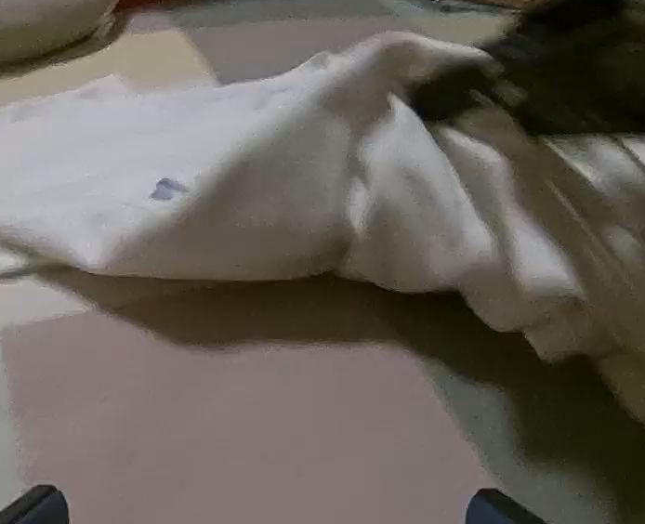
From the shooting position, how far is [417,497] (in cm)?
23.5

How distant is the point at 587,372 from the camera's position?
297 millimetres

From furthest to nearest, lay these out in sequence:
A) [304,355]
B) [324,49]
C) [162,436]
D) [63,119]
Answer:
1. [324,49]
2. [63,119]
3. [304,355]
4. [162,436]

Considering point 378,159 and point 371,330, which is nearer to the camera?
point 378,159

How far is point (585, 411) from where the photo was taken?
27.8 cm

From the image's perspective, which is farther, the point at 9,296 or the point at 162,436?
the point at 9,296

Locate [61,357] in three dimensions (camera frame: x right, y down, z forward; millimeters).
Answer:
(-107, 38, 269)

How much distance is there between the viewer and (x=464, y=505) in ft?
0.767

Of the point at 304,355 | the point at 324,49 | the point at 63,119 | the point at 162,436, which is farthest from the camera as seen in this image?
the point at 324,49

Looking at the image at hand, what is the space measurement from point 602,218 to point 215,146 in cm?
25.6

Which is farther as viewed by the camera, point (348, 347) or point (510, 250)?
point (348, 347)

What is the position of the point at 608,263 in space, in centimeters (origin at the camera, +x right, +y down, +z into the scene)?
(10.5, -0.1, 23.9)

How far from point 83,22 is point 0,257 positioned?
30.7 cm

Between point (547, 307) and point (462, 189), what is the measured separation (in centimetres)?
5.5

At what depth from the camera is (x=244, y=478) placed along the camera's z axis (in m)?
0.234

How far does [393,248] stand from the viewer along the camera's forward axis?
0.905 ft

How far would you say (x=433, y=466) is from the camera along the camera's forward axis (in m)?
0.247

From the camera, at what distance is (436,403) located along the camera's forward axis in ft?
0.893

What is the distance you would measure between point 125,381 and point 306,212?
3.86 inches

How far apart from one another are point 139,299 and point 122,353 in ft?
0.112

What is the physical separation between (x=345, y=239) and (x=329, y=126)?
0.048 meters

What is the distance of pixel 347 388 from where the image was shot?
0.274 meters

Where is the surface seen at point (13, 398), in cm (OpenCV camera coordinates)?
(-12.1, 5.2, 24.9)
